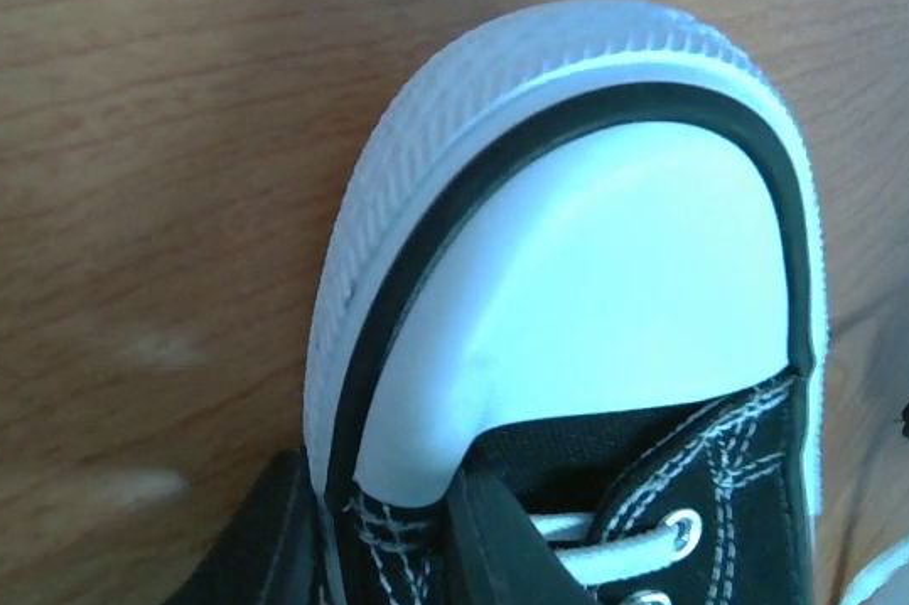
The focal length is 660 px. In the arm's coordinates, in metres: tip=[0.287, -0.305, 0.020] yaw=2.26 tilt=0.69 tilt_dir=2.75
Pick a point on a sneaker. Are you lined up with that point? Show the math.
Sneaker: pixel (759, 516)
Where the gripper would land if lowered vertically: (379, 486)
Gap right in the picture ≈ 0.050 m
Gap up in the picture ≈ -0.007 m
Picture right, in the arm's axes = (cos(yaw), sin(yaw)) = (cos(2.26), sin(2.26)) = (-0.636, 0.772)
Picture up, in the arm's axes = (-sin(yaw), cos(yaw)) = (-0.772, -0.636)
Move = gap right * picture right + gap up * picture up = 0.050 * (-0.636, 0.772) + (-0.007) * (-0.772, -0.636) = (-0.026, 0.043) m
Goal = tip + move = (0.287, -0.305) + (-0.026, 0.043) = (0.261, -0.262) m
Distance to move = sqrt((-0.026)^2 + 0.043^2) = 0.050 m
Lined up (within 0.02 m)? 0.050 >= 0.02, so no
